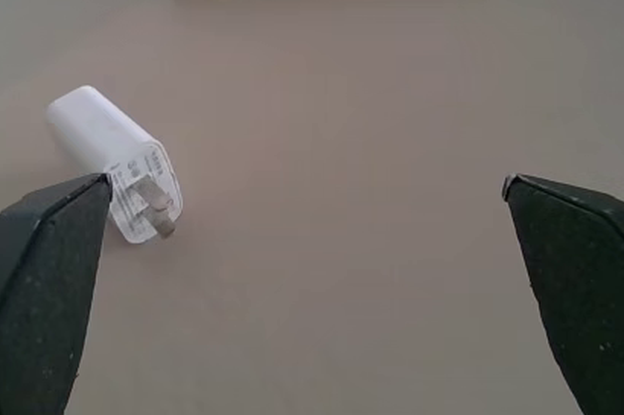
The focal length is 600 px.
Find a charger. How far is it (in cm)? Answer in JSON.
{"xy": [116, 161], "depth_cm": 18.5}
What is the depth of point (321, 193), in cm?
22.0
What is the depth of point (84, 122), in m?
0.20
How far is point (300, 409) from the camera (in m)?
0.16
